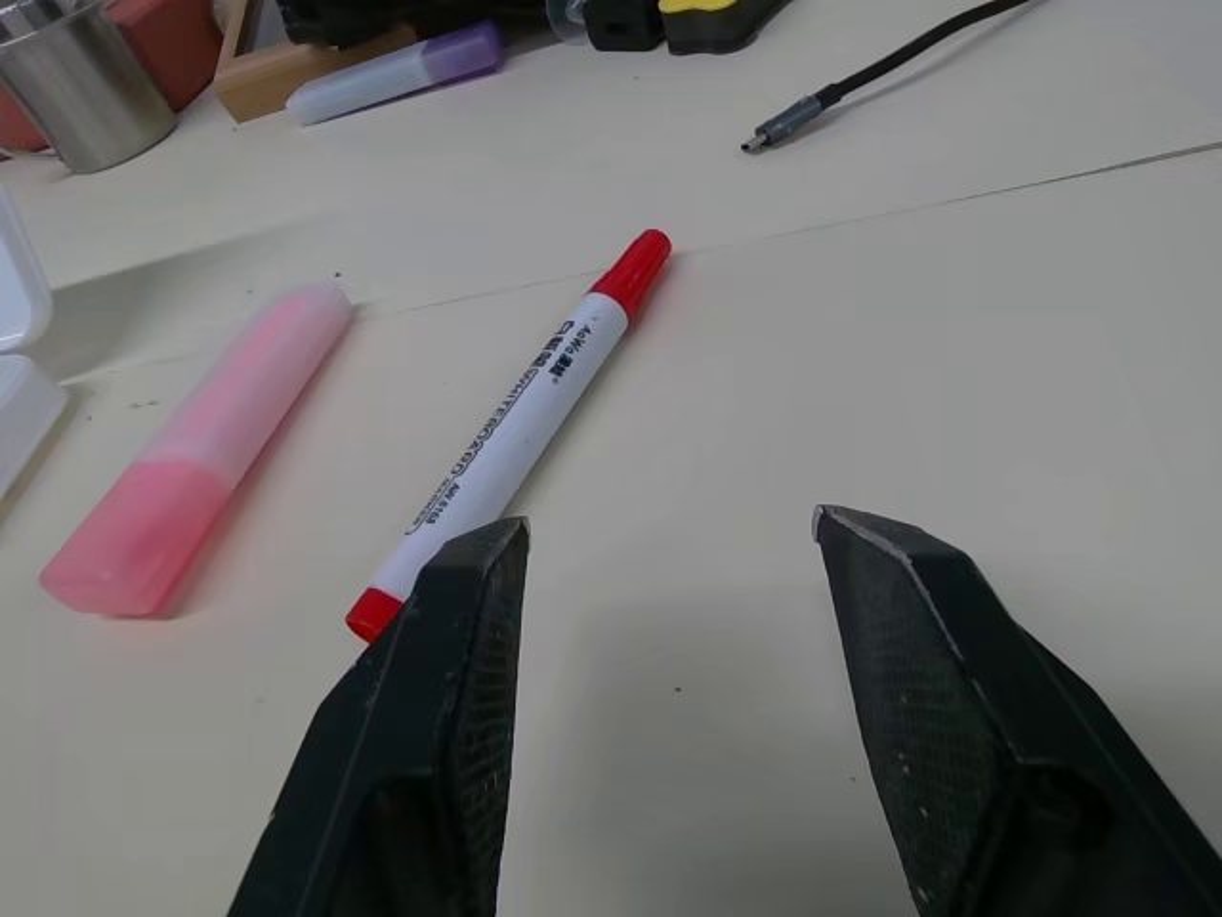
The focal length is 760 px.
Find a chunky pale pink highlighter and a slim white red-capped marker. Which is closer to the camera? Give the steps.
Chunky pale pink highlighter: pixel (195, 451), depth ≈ 19.7 cm
Slim white red-capped marker: pixel (514, 432), depth ≈ 17.2 cm
Depths: 17.2 < 19.7
Answer: slim white red-capped marker
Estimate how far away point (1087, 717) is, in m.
0.06
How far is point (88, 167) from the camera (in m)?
0.50
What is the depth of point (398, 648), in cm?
6.9
